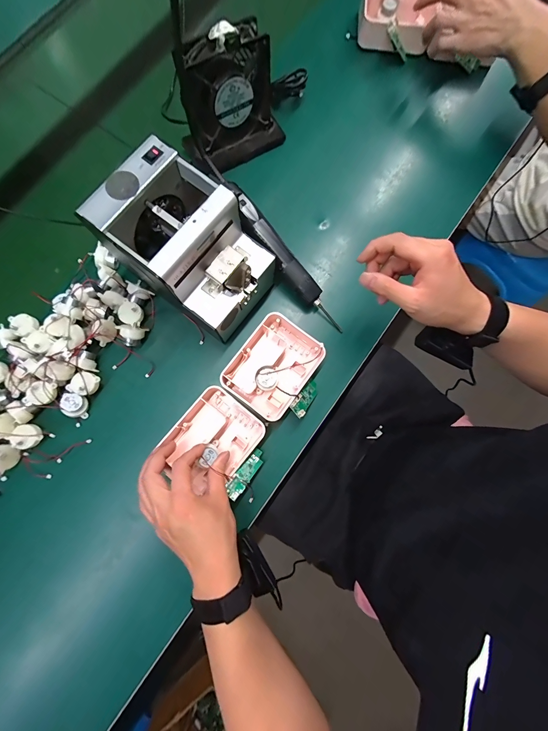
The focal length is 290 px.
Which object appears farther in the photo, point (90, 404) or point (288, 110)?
point (288, 110)

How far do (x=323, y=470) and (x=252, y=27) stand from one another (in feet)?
2.155

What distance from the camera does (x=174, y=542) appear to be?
30.3 centimetres

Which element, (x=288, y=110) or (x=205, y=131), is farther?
(x=288, y=110)

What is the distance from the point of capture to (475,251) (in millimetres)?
790

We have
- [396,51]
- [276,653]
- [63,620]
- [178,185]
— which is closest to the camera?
[276,653]

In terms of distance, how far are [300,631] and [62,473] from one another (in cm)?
111.4

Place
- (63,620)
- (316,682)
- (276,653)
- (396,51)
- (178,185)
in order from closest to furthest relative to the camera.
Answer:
(276,653) < (178,185) < (63,620) < (396,51) < (316,682)

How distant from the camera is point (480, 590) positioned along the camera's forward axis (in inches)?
9.44

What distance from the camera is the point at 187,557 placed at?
0.302 metres

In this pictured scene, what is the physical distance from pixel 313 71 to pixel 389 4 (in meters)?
0.148

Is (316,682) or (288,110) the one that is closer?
(288,110)

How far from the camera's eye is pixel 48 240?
1.452 ft

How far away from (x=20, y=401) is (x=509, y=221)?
1.026 meters

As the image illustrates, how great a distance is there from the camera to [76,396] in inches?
15.29

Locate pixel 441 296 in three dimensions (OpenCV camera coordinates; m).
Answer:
(0.173, -0.071, 0.294)

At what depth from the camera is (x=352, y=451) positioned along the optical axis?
531 millimetres

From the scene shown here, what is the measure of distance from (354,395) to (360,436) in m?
0.078

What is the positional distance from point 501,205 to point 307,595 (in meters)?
1.388

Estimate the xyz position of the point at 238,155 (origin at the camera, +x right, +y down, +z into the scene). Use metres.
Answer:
(-0.059, -0.345, 0.471)

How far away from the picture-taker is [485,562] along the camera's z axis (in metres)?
0.254

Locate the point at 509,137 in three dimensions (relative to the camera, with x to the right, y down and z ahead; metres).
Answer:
(0.413, -0.401, 0.501)

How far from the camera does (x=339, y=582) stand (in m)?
0.490
